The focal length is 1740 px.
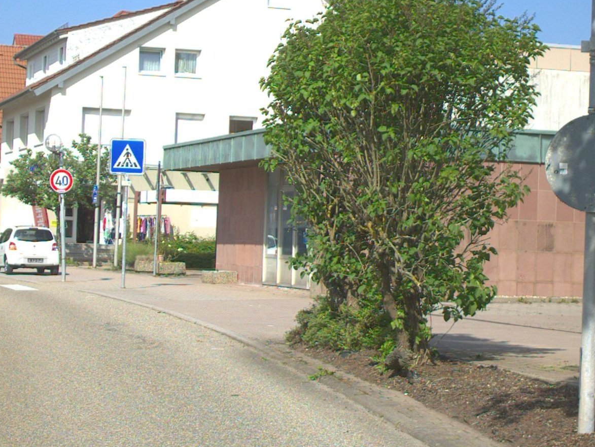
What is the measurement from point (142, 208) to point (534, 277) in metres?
35.4

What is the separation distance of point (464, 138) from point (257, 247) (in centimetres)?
2860

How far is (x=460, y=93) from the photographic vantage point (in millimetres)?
16167

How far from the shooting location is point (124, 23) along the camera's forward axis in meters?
69.6

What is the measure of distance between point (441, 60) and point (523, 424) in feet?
12.2

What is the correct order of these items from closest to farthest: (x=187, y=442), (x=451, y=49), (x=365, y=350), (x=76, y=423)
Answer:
(x=187, y=442)
(x=76, y=423)
(x=451, y=49)
(x=365, y=350)

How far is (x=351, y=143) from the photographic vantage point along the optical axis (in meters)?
16.0

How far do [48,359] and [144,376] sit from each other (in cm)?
205

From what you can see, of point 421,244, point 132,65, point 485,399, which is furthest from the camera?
point 132,65

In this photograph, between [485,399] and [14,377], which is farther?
[14,377]

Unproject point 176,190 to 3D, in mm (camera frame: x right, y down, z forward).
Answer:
(-4081, -1091, 58738)

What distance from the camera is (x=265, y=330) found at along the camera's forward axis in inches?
918

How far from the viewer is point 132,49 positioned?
2686 inches

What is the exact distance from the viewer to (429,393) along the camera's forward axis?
47.3 feet

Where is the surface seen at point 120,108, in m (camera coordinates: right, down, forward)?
(-6.96, -4.48, 68.41)

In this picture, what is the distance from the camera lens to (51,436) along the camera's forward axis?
11.8 m

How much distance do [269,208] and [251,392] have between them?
90.6 feet

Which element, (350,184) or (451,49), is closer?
(451,49)

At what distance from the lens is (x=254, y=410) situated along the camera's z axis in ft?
45.0

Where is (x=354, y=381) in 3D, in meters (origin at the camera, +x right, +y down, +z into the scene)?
(0.52, 1.43, 15.84)

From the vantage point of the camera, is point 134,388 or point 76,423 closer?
point 76,423

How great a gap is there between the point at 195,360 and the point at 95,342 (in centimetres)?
270

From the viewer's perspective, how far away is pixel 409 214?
15.6 metres
